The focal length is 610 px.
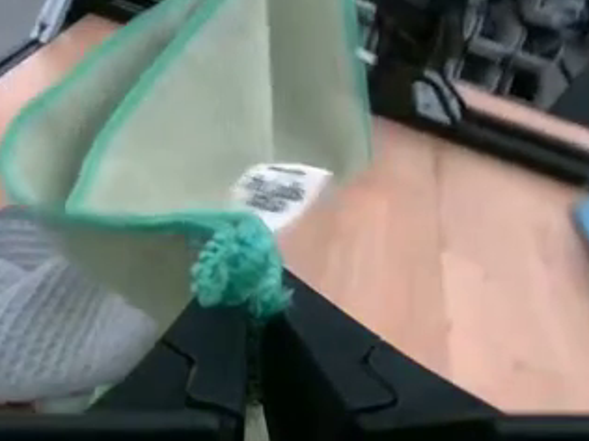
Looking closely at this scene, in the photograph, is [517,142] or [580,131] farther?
[580,131]

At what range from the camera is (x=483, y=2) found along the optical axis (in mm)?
2220

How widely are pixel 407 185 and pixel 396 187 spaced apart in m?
0.016

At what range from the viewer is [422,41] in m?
0.655

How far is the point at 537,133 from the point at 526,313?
317 mm

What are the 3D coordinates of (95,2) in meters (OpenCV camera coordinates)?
(-0.228, -0.251, 0.655)

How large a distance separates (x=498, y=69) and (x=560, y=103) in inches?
12.92

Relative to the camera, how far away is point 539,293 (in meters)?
0.537

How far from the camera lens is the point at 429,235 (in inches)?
21.55

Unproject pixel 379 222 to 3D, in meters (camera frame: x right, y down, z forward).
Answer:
(0.069, 0.001, 0.536)

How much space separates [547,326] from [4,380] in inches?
15.82

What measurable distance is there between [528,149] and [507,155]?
2.3 centimetres

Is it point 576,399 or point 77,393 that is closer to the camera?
point 77,393

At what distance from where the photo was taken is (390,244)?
51.5 centimetres

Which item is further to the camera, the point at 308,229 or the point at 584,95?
the point at 584,95

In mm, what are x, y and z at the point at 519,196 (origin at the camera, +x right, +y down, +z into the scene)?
(223, -26, 660)

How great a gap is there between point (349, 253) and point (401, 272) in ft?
0.139

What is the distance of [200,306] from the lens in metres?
0.086

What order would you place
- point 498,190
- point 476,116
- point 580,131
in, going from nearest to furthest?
1. point 498,190
2. point 476,116
3. point 580,131

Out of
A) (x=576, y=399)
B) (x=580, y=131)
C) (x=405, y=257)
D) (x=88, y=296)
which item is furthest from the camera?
(x=580, y=131)

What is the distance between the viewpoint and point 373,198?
0.562m

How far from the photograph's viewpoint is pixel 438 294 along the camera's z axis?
1.600 feet

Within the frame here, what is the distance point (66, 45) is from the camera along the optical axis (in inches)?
23.08
